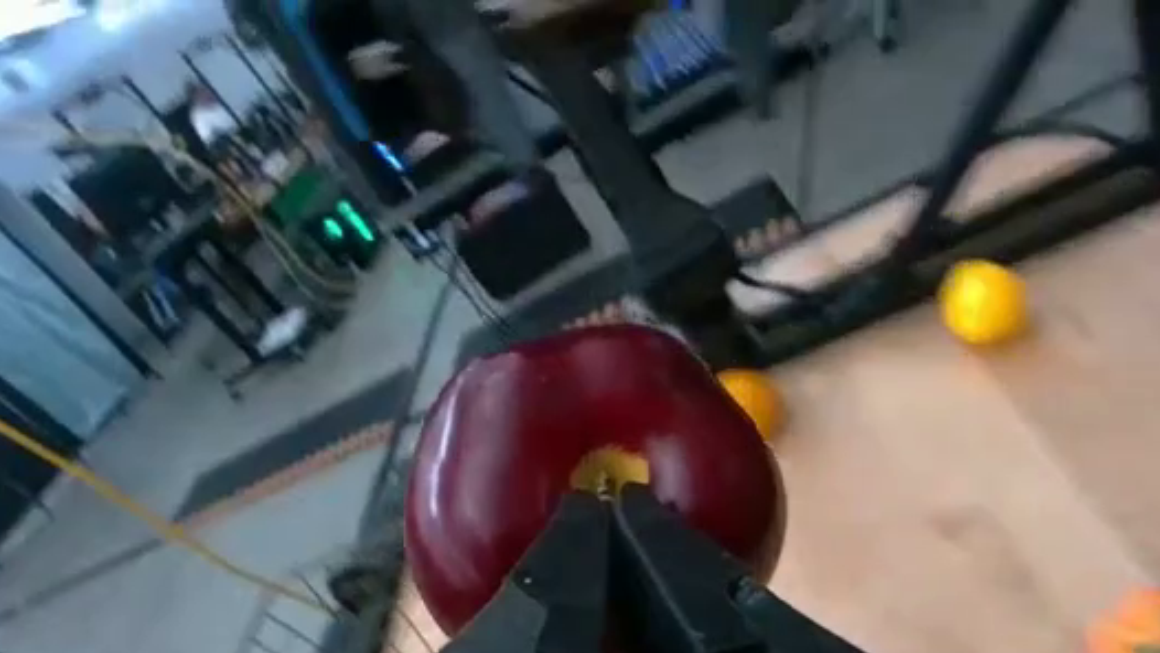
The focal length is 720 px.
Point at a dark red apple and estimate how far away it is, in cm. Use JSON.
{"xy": [596, 409], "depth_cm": 11.7}
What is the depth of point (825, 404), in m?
0.560
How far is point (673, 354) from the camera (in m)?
0.124
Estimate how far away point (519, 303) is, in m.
2.882
